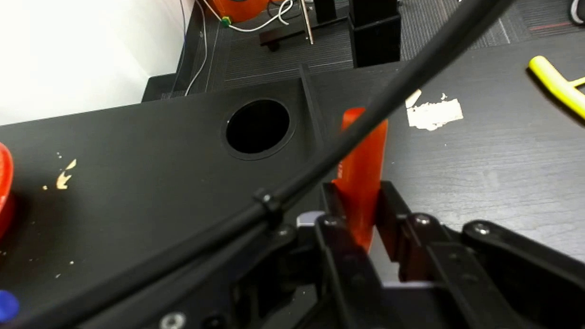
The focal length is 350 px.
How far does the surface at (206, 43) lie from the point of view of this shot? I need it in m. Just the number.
1.639
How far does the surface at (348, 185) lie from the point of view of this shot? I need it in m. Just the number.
0.153
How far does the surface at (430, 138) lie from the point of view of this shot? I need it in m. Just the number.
0.324
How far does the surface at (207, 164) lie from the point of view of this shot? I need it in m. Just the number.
0.369
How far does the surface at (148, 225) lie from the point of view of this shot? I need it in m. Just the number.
0.348
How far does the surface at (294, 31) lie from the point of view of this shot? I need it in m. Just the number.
1.440
